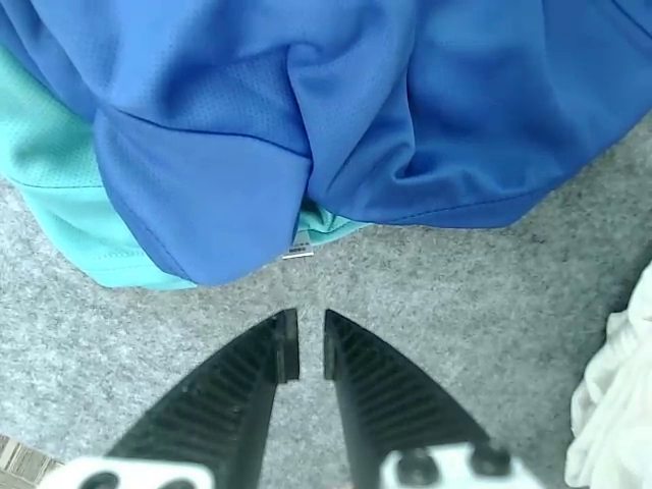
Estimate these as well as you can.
Which object has the greater depth, the blue shirt at (357, 102) or the white shirt at (621, 409)? -> Depth comparison of the blue shirt at (357, 102) and the white shirt at (621, 409): the farther is the white shirt.
At what distance from the camera does the point at (232, 288) appear? -> From the viewpoint of this photo, the point at (232, 288) is 22.2 cm away.
Need the farther of the point at (639, 248) and the teal shirt at (51, 173) from the camera. -> In terms of distance to the camera, between the point at (639, 248) and the teal shirt at (51, 173) the larger belongs to the point at (639, 248).
Estimate the true distance between the point at (476, 474) and the white shirt at (621, 409). -> The distance of the point at (476, 474) from the white shirt at (621, 409) is about 18.6 cm.
What's the distance to the point at (9, 440) from the camera position? -> Looking through the camera, the point at (9, 440) is about 25.1 cm away.
Looking at this photo, what's the depth of the point at (404, 18)? -> The depth of the point at (404, 18) is 12.9 cm.
